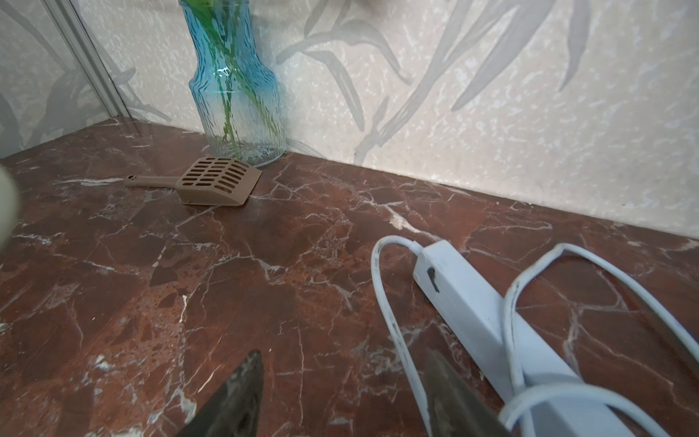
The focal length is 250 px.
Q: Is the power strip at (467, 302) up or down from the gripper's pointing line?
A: down
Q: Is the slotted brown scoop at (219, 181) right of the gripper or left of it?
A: left
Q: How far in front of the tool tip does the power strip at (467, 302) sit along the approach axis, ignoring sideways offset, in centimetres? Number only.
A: 7.7
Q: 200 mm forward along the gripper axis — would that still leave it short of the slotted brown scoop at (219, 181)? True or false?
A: true
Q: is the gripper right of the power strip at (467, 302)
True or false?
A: false
